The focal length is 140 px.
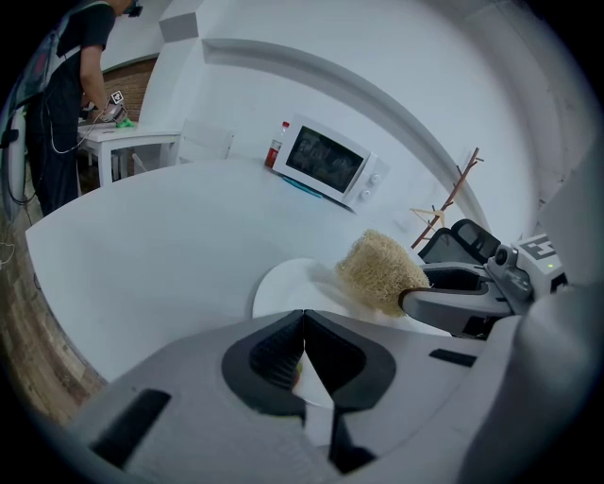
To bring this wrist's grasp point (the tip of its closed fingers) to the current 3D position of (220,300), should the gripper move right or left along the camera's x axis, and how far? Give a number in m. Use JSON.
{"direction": "left", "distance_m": 0.072}

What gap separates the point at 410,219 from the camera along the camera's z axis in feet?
3.542

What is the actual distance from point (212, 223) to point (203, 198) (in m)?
0.072

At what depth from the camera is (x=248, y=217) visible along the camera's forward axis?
0.687ft

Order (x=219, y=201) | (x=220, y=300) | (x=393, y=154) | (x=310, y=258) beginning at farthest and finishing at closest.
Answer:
(x=393, y=154) > (x=219, y=201) > (x=310, y=258) > (x=220, y=300)

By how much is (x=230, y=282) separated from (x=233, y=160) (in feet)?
1.813

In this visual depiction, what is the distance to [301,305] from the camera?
0.430 ft

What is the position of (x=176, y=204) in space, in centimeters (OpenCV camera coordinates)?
(-17.2, -5.1, 15.4)

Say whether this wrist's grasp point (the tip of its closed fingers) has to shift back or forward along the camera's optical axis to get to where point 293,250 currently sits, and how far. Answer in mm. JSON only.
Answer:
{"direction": "forward", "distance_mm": 83}

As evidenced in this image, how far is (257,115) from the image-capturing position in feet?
2.466

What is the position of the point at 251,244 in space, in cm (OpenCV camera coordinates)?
(-6.1, 0.3, 16.6)

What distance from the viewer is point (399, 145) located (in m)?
0.788

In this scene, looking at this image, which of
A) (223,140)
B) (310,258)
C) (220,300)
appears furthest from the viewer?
(223,140)

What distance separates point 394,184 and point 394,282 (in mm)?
1144

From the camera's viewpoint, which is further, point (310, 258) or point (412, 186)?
point (412, 186)

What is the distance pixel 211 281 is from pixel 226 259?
0.098ft

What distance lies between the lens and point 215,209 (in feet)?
0.616

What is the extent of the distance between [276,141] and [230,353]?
2.409 ft

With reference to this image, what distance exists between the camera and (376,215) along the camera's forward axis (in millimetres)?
1081

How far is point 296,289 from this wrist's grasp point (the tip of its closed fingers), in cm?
3.4

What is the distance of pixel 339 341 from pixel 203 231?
0.168 m

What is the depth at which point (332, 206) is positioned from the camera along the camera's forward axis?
20.70 inches

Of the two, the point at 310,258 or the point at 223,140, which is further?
the point at 223,140

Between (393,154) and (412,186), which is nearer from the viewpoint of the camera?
(393,154)

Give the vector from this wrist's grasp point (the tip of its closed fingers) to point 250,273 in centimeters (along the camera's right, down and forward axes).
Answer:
(-5.8, -2.2, 2.3)

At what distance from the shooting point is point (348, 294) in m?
0.156

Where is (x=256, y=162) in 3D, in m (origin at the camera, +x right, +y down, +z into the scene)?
(-0.227, -0.393, 0.632)
